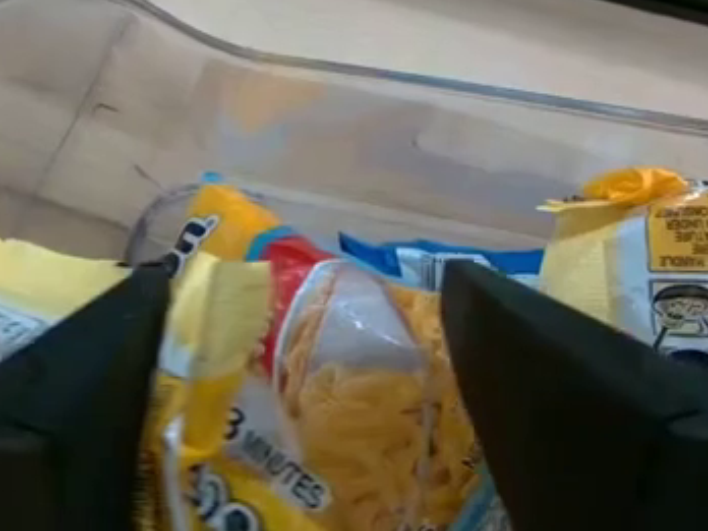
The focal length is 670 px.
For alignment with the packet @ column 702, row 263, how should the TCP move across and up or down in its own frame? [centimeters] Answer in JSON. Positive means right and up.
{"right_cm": 6.2, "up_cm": 0.6}

